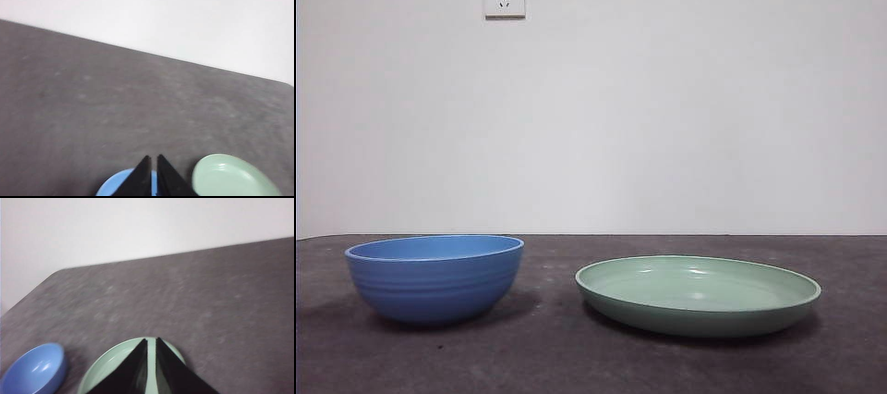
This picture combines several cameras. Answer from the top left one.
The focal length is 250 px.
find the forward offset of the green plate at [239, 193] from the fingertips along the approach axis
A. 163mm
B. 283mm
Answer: B.
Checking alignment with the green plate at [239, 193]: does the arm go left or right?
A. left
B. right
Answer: B.
